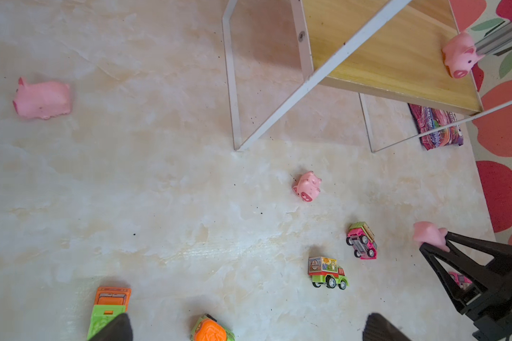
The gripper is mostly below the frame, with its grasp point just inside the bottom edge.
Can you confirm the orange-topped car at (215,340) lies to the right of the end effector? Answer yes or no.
no
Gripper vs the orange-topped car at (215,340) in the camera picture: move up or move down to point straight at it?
down
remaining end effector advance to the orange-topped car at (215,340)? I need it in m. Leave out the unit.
0.087
